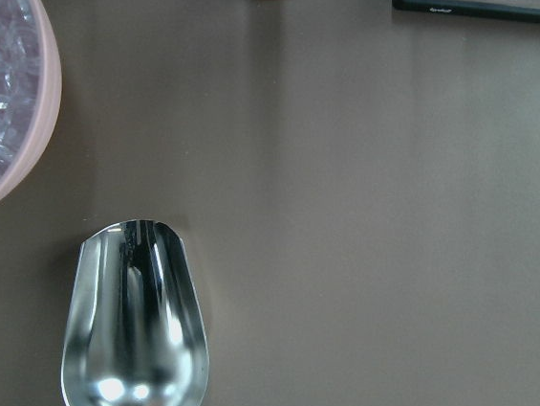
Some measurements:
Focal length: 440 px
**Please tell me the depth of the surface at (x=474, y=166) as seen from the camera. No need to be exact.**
13 in.

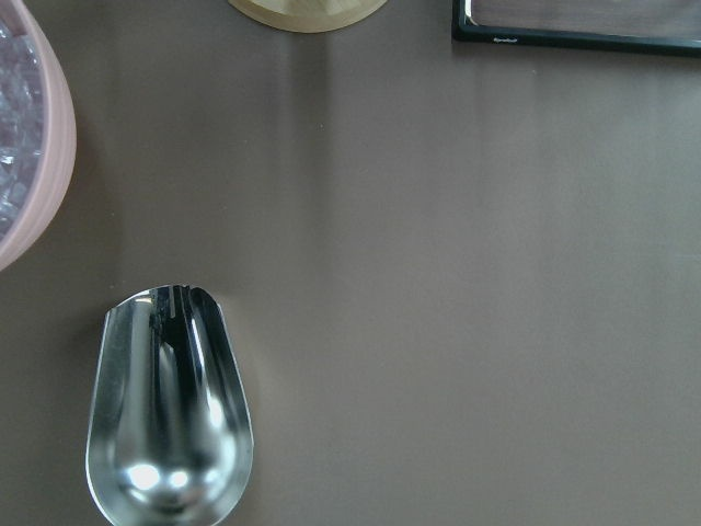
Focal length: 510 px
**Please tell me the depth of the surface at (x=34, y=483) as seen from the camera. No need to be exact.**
13 in.

